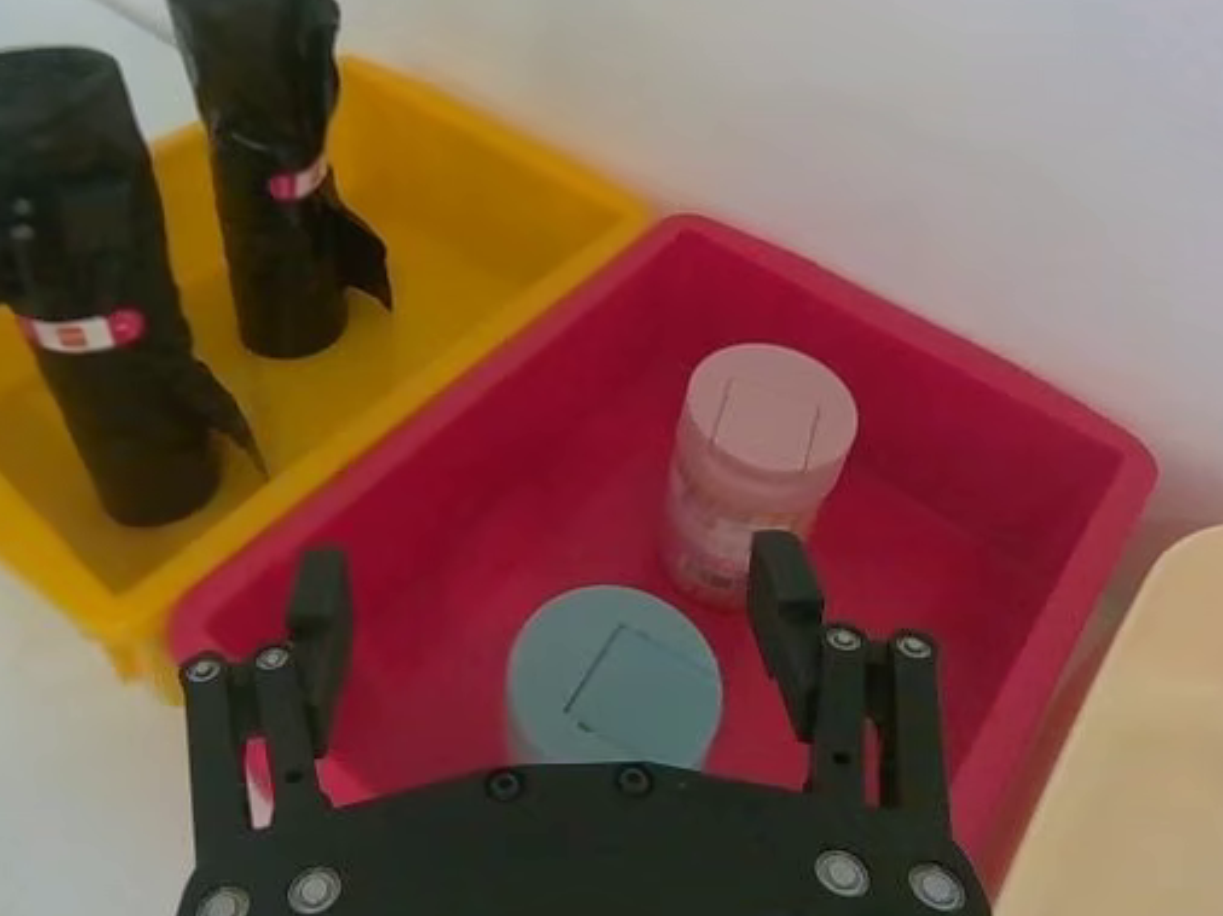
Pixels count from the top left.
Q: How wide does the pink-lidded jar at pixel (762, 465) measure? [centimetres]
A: 4.6 centimetres
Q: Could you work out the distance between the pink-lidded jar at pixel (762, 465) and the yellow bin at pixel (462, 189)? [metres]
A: 0.203 metres
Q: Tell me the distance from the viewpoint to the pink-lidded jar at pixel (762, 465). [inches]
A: 10.3 inches
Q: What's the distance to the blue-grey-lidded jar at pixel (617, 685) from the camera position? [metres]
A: 0.211 metres
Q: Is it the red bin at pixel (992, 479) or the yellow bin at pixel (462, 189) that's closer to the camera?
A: the red bin
